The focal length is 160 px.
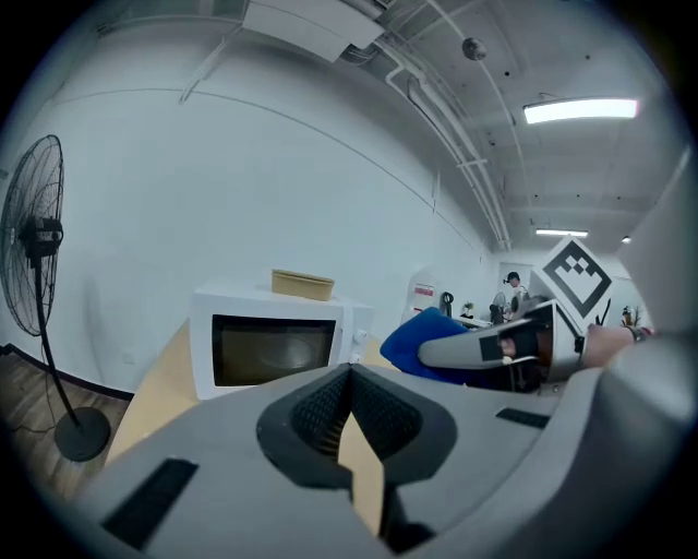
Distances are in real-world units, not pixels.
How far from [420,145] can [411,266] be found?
161.4 cm

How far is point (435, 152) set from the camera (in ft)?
6.149

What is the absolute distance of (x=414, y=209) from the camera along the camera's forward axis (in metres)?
1.683

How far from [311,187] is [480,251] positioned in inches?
151.83

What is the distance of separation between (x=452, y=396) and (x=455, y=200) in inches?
121.47

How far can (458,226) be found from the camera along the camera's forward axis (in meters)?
2.360

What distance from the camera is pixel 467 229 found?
2.582m

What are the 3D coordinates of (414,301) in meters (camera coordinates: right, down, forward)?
(0.722, 0.225, 1.704)

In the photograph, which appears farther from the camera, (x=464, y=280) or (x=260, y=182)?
(x=464, y=280)

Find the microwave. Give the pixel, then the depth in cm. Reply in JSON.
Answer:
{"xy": [267, 347], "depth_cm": 32.3}

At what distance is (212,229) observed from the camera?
743 millimetres

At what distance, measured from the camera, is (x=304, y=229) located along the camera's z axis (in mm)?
1054

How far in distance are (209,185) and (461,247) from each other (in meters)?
3.273

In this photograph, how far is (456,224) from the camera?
2307 millimetres

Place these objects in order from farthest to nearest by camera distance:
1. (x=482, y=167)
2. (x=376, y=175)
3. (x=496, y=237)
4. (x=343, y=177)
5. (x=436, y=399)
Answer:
1. (x=496, y=237)
2. (x=482, y=167)
3. (x=376, y=175)
4. (x=343, y=177)
5. (x=436, y=399)

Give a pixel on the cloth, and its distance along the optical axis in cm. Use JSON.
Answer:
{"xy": [423, 336], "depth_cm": 15.5}

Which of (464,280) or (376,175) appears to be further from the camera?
(464,280)

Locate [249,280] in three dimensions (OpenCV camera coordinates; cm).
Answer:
(-58.9, -0.6, 89.5)

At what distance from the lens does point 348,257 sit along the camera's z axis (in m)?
1.274
